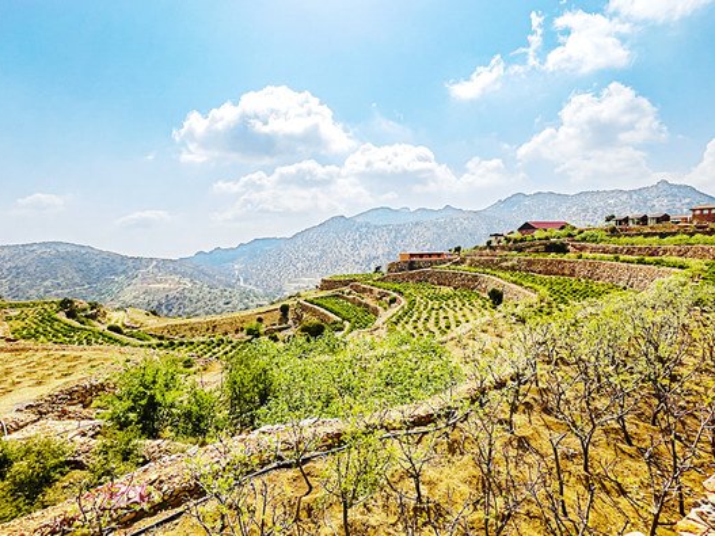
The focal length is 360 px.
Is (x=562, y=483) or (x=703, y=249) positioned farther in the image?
(x=703, y=249)

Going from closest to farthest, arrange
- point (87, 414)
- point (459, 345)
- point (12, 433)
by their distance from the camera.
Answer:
1. point (12, 433)
2. point (87, 414)
3. point (459, 345)

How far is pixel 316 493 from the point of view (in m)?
8.70

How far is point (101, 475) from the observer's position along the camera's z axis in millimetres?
11634

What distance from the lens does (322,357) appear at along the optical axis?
17.1 meters

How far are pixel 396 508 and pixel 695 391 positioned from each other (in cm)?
1237

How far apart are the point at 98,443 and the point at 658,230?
7839 centimetres

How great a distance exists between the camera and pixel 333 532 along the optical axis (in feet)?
24.4

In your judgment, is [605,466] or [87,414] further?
[87,414]

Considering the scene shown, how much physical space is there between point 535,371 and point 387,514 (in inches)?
267

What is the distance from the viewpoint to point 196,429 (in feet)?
51.9

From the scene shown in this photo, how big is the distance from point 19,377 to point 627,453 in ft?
128

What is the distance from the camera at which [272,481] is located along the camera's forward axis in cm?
914

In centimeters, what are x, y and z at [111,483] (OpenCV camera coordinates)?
(-561, 500, 878)

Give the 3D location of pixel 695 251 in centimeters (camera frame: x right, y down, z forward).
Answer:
(4385, -202, 4396)

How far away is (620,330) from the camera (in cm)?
1321

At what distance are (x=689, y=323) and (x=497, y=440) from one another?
13.0m

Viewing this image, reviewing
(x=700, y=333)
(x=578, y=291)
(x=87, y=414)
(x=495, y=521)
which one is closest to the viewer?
(x=495, y=521)

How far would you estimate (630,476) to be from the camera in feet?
29.6

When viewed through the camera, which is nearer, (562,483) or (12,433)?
(562,483)

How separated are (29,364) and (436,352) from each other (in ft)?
118

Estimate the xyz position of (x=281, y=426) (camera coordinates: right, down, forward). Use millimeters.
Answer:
(-2251, 4855, 11225)

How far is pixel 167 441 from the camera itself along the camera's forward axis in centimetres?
1375
